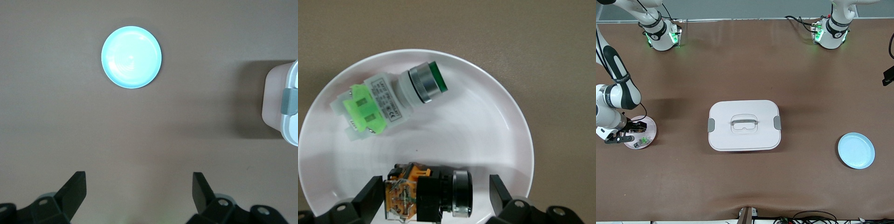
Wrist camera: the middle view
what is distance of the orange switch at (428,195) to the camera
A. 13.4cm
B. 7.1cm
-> A.
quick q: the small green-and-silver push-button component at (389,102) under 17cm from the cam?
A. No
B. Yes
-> B.
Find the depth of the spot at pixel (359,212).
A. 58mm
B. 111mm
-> B.
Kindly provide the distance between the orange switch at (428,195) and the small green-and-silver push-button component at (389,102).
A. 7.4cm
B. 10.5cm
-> A.
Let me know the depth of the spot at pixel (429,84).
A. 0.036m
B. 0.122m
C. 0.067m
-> B.
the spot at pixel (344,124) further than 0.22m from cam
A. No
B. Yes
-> A.
